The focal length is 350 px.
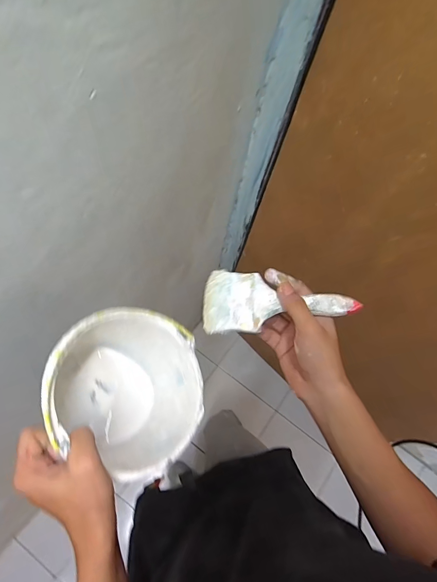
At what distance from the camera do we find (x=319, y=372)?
14.37 inches

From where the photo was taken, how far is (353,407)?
36.4 cm

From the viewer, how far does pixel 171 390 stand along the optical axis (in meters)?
0.46

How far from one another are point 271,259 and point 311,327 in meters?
0.57

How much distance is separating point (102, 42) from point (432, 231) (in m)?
0.50

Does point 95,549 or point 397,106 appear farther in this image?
point 397,106

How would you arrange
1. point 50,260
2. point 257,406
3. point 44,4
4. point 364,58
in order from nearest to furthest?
point 44,4
point 50,260
point 364,58
point 257,406

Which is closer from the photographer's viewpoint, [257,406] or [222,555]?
[222,555]

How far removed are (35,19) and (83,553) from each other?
415 millimetres

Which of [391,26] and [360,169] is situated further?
[360,169]

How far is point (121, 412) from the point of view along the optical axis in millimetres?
476

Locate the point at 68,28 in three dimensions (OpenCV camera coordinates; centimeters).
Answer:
(-10.4, -18.1, 24.9)

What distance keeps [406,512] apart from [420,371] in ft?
1.55

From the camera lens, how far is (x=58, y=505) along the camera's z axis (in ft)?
0.98

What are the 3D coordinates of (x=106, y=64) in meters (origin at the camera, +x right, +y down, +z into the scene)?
(-0.092, -0.185, 0.295)

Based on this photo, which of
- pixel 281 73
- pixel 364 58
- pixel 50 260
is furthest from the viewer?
pixel 281 73

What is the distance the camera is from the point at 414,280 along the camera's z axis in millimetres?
626

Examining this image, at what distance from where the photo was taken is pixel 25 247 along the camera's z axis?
343 millimetres

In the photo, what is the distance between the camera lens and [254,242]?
0.93 metres

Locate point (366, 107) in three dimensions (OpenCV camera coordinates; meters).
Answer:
(0.205, -0.252, 0.497)

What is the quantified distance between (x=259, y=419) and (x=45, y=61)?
1359 mm

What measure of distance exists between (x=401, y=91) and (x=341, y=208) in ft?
0.74

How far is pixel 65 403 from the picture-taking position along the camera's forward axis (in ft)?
1.45
